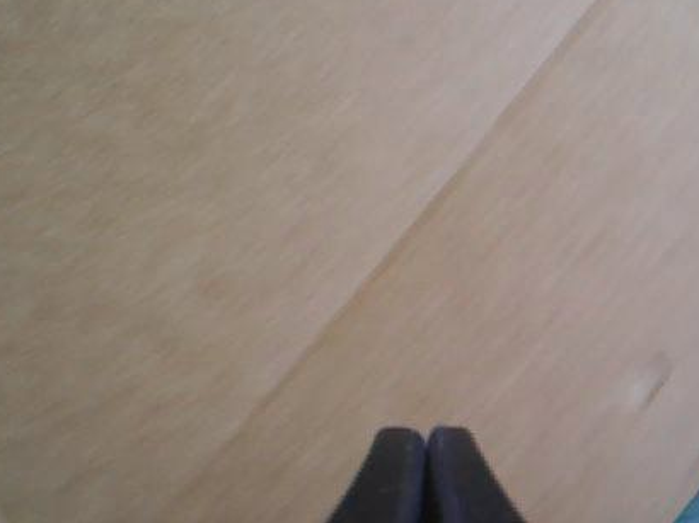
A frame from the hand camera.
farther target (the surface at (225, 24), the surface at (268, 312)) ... the surface at (225, 24)
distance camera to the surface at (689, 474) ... 8.6 inches
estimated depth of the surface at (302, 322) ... 10.2 inches
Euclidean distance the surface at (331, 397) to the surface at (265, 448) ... 0.9 inches
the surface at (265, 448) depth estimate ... 9.7 inches
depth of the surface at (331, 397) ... 9.7 inches
